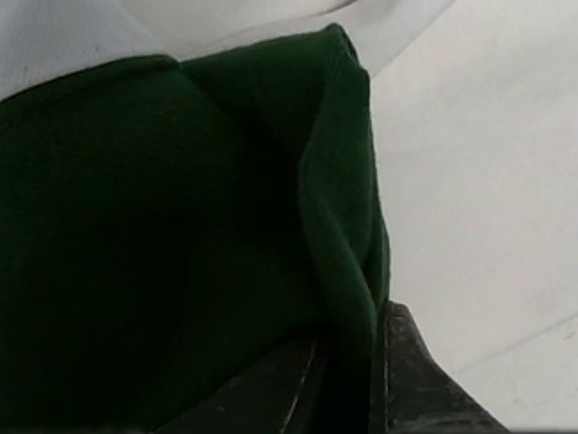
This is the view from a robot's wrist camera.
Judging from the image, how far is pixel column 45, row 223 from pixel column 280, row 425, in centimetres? 8.6 centimetres.
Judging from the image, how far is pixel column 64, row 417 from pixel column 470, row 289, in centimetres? 14.3 centimetres.
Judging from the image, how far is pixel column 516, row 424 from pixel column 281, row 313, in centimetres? 17.3 centimetres.
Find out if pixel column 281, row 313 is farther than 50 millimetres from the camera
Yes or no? Yes.
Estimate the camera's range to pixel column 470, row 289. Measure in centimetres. 23.3 centimetres.
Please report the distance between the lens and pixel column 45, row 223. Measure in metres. 0.150 metres.
